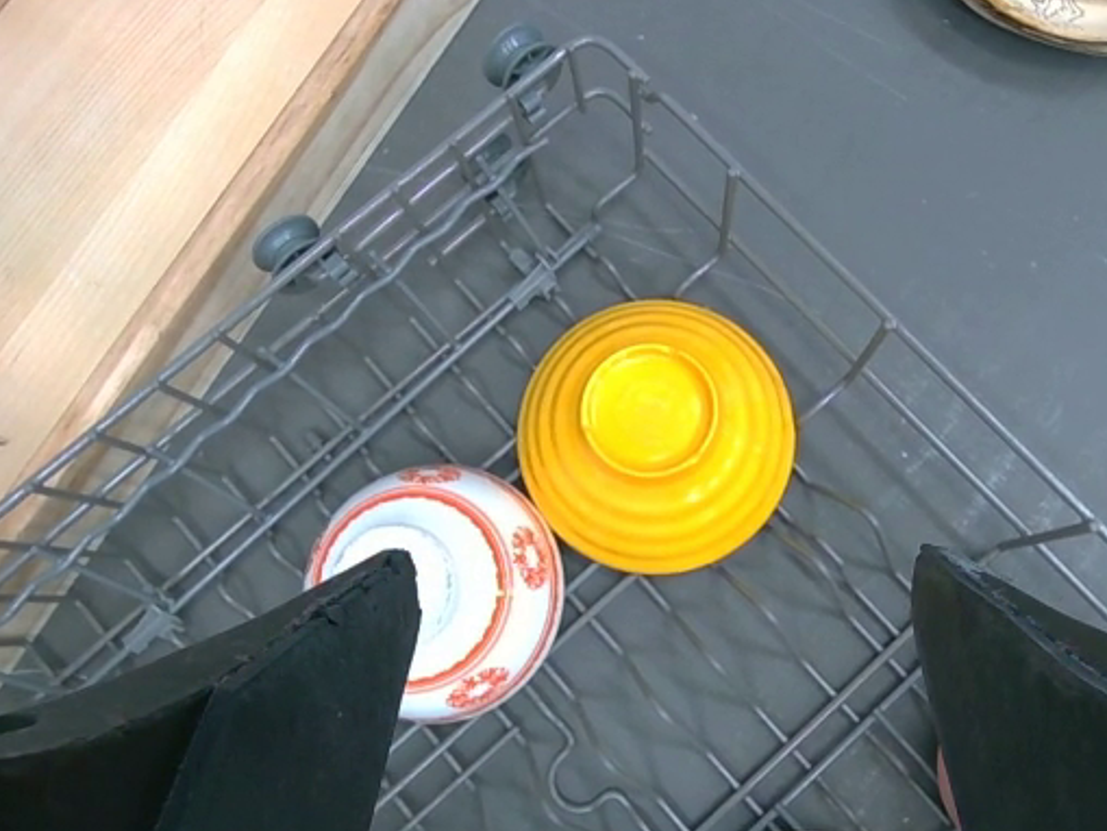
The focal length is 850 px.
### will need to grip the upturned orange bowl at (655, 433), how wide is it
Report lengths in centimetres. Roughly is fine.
Roughly 12 cm

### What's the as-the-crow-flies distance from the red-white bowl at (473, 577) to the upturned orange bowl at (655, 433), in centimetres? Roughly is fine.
Roughly 9 cm

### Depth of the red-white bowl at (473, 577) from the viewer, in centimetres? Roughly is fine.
Roughly 33 cm

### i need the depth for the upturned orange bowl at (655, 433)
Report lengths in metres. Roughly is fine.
Roughly 0.34 m

